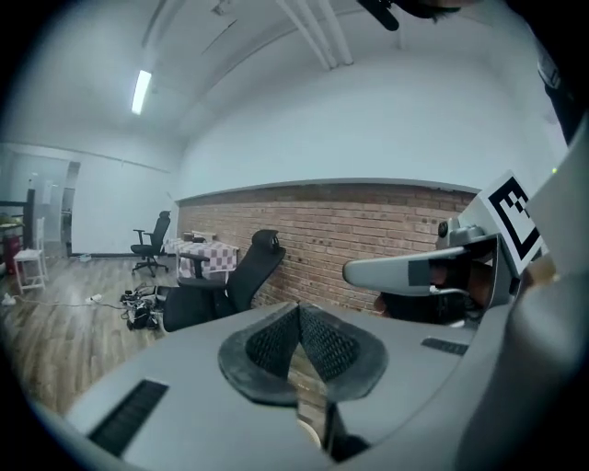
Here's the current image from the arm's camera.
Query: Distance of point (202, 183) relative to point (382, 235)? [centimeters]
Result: approx. 244.7 centimeters
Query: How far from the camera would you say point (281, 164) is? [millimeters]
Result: approx. 1138 millimeters
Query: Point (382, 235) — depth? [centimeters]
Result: approx. 87.1 centimeters
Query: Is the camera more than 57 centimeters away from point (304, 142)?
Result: yep
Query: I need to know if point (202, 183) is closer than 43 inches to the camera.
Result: nope
